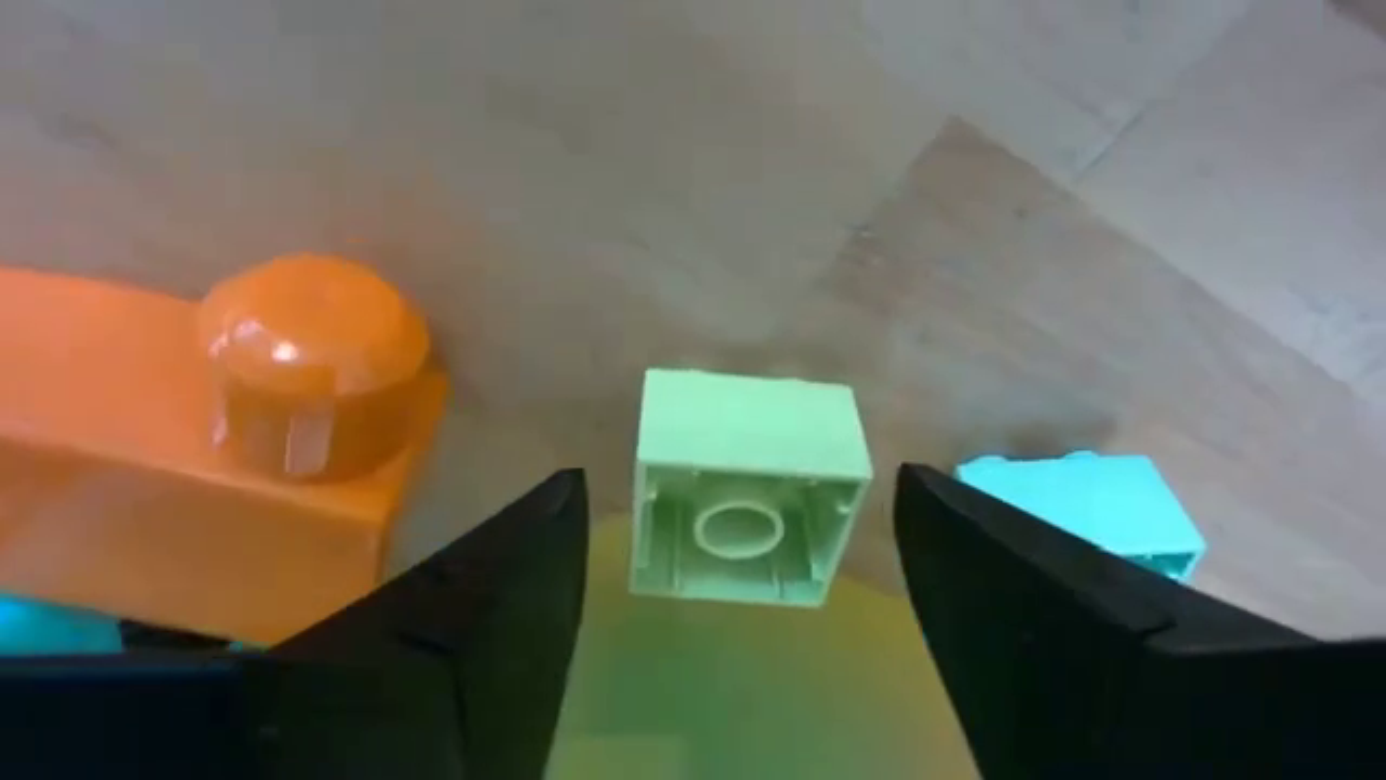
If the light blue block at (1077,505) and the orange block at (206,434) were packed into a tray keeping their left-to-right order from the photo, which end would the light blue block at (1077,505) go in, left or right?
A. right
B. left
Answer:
A
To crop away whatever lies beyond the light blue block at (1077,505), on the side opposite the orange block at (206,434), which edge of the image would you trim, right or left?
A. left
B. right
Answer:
B
